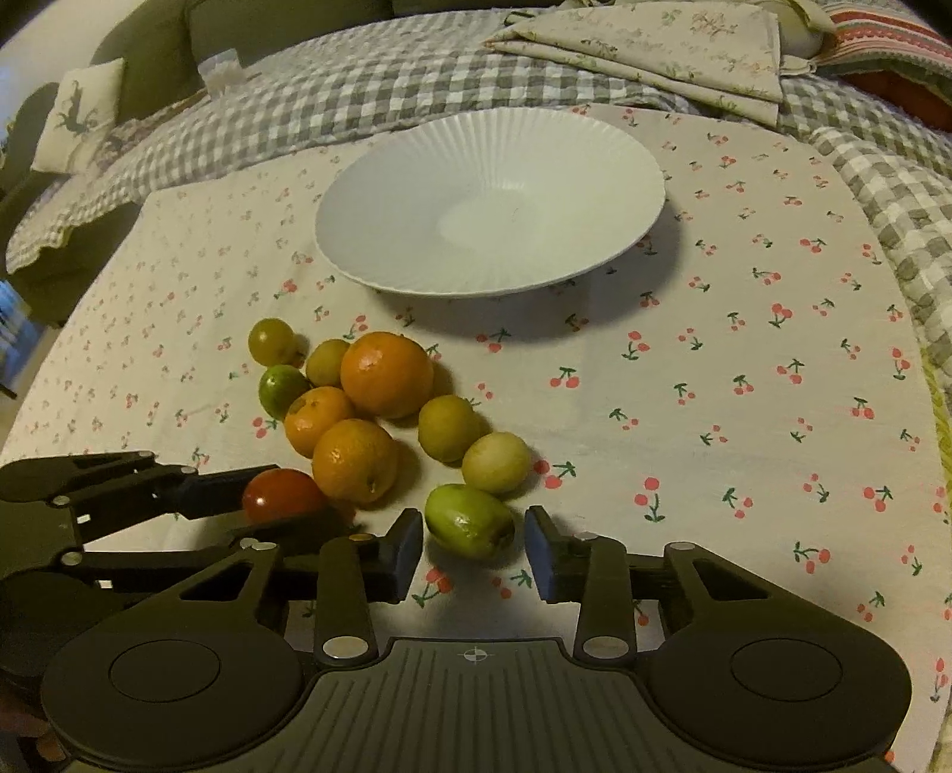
**To approach the red tomato near (272, 495), should a gripper at the image's centre head right or left in the picture?**
Left

**In standard image pixel coordinates, would the check x(the small green fruit near (467, 521)) < x(the red tomato near (272, 495)) pass?**
No

